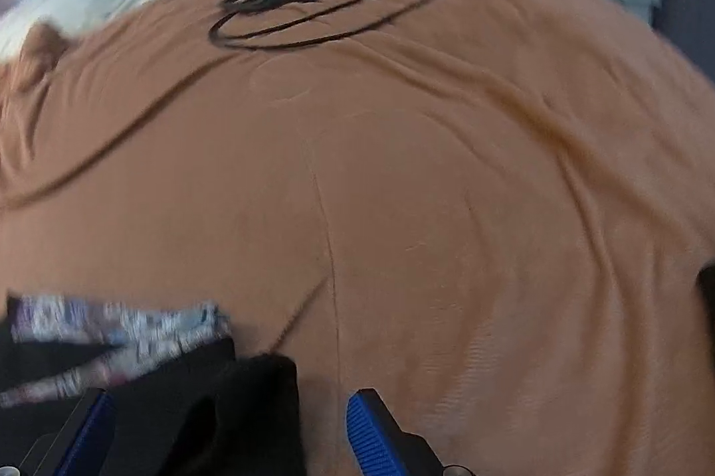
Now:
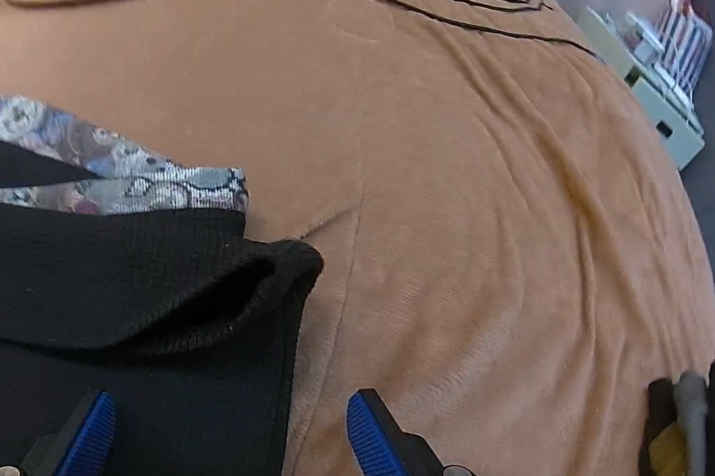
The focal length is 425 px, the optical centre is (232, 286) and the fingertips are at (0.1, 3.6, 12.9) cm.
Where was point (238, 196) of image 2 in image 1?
[216, 327]
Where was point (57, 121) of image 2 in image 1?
[76, 307]
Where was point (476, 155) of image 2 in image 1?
[432, 153]
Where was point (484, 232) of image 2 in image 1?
[460, 232]
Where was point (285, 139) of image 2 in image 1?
[252, 241]
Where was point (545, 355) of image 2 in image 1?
[560, 324]
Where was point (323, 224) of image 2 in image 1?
[302, 309]
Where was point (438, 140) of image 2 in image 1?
[387, 162]
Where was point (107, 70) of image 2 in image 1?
[100, 239]
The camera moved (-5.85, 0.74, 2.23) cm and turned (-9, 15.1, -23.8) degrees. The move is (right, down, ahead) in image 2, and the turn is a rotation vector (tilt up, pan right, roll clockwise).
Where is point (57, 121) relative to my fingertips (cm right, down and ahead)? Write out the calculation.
Same point in image 1: (76, 307)
Lens distortion: too large to triangulate
Depth ≈ 19.7 cm
Right of the camera ≈ -9.2 cm
Down from the camera ≈ -8.6 cm
From the fingertips = (right, down, depth) - fingertips = (-9.2, -8.6, 19.7) - (0.1, 3.6, 12.9) = (-9.3, -12.2, 6.8) cm
Between the fingers? no
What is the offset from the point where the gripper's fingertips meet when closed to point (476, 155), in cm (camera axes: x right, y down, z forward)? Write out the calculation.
Same point in image 1: (432, 153)
Lens distortion: too large to triangulate
Depth ≈ 20.9 cm
Right of the camera ≈ 14.2 cm
Down from the camera ≈ -7.7 cm
From the fingertips = (right, down, depth) - fingertips = (14.2, -7.7, 20.9) - (0.1, 3.6, 12.9) = (14.1, -11.3, 8.0) cm
Between the fingers? no
